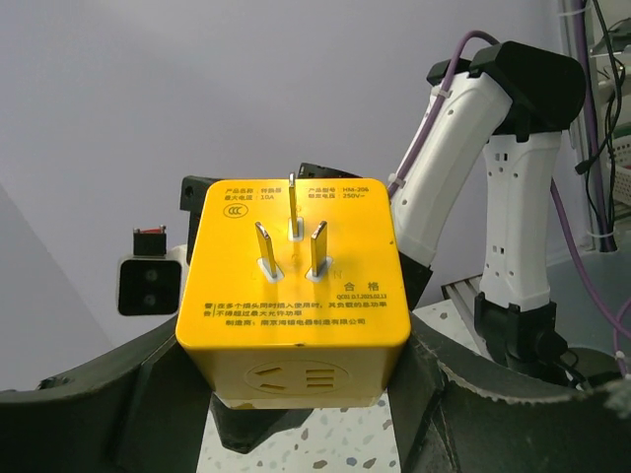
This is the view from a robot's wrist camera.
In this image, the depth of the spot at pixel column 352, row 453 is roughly 52 cm.
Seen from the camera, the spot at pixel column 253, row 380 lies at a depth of 11 cm.
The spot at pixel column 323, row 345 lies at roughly 9 cm from the camera.
